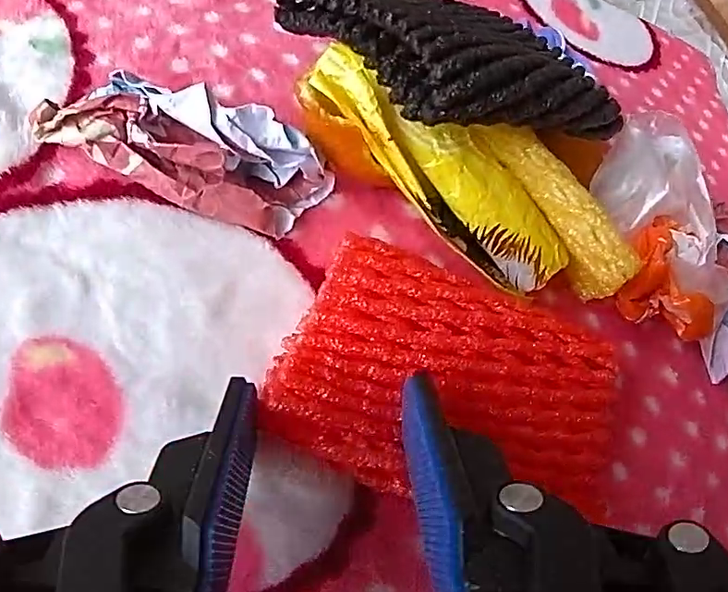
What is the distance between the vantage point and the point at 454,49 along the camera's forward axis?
12.4 cm

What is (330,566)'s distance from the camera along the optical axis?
117 mm

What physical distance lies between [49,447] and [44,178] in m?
0.08

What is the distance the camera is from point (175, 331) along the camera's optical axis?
0.438 ft

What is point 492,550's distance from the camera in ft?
0.25

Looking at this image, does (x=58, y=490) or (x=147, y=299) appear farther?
(x=147, y=299)

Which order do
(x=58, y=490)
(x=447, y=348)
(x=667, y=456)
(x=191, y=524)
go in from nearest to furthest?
1. (x=191, y=524)
2. (x=58, y=490)
3. (x=447, y=348)
4. (x=667, y=456)

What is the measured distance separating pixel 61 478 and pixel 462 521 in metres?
0.08

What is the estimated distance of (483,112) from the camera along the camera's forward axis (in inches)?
4.83

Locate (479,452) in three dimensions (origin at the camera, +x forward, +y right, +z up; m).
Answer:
(0.097, 0.021, -0.028)

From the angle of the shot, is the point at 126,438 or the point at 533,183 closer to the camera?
the point at 126,438

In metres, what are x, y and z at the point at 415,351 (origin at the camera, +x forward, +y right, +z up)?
(0.133, 0.012, -0.013)

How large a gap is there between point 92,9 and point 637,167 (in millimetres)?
206

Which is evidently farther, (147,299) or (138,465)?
(147,299)

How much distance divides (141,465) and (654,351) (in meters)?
0.17

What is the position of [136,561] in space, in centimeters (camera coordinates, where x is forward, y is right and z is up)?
(7.0, -3.1, -3.8)

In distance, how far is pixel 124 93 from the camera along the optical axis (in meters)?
0.14

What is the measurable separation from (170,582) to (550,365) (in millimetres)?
108

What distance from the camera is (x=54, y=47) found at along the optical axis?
0.540 ft

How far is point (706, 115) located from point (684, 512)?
0.832 ft

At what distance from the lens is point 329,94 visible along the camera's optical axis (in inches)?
5.67

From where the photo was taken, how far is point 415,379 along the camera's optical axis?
11.9 centimetres

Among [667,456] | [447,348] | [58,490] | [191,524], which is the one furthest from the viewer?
[667,456]
